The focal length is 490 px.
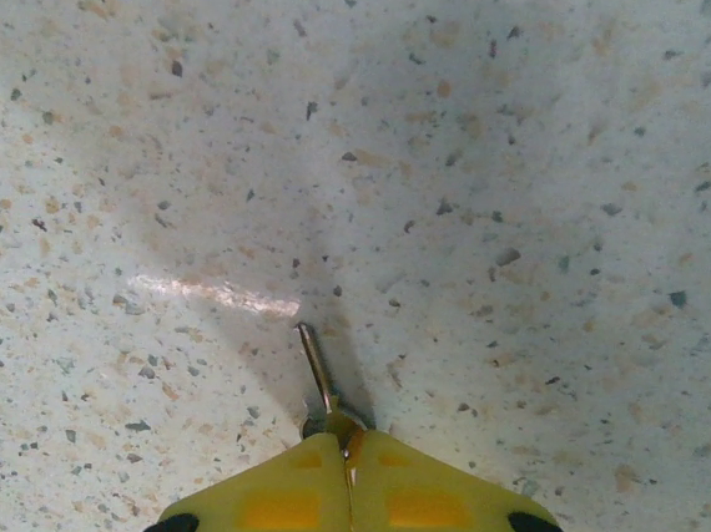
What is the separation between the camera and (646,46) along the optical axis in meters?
0.065

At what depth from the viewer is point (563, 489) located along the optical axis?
0.089 meters

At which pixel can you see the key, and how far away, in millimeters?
(314, 369), 88 millimeters

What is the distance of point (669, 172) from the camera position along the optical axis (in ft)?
0.227

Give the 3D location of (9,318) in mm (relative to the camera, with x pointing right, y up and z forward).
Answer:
(-71, -11, 97)

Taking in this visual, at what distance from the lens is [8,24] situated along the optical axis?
0.077 meters

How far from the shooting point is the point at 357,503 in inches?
2.58

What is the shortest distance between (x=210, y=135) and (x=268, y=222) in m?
0.017

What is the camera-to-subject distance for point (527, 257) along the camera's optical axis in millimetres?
76

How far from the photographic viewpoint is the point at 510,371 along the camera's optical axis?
8.3 cm

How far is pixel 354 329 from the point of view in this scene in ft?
0.280

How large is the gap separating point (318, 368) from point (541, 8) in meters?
0.065

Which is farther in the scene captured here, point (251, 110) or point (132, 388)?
point (132, 388)

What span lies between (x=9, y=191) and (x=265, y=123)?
51 mm

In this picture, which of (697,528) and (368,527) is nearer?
(368,527)

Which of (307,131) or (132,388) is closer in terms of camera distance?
(307,131)

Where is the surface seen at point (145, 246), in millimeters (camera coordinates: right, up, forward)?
(-38, 4, 87)

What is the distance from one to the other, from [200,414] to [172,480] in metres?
0.021
